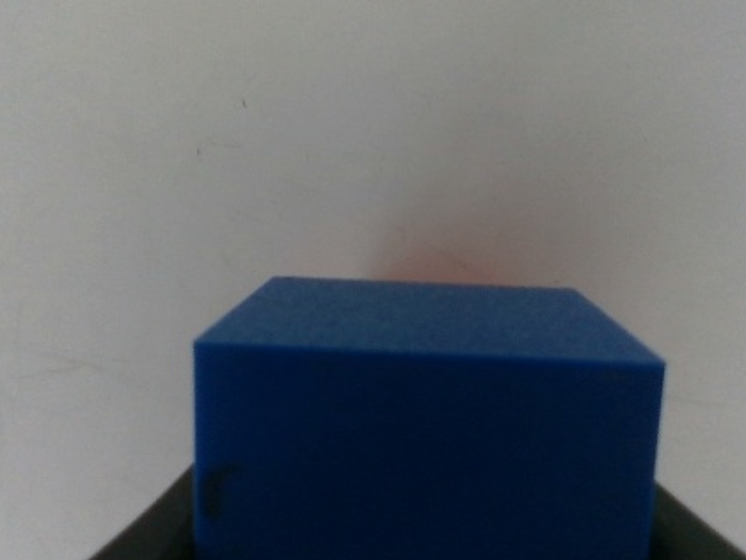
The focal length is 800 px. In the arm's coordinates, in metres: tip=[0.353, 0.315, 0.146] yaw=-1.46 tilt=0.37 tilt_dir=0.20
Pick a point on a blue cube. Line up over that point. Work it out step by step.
Blue cube: at (423, 452)
Where the gripper would land: (403, 526)
Gap right in the image: about 0.003 m
Gap up in the image: about 0.014 m
Image right, in the arm's axes = (cos(yaw), sin(yaw)) = (cos(-1.46), sin(-1.46)) = (0.111, -0.994)
Image up, in the arm's axes = (-sin(yaw), cos(yaw)) = (0.994, 0.111)
Move = gap right * image right + gap up * image up = 0.003 * (0.111, -0.994) + 0.014 * (0.994, 0.111) = (0.014, -0.001) m
Goal = tip + move = (0.353, 0.315) + (0.014, -0.001) = (0.367, 0.314) m
Distance to move = sqrt(0.014^2 + (-0.001)^2) = 0.014 m
Lined up before the move (within 0.02 m)? 0.014 < 0.02, so yes
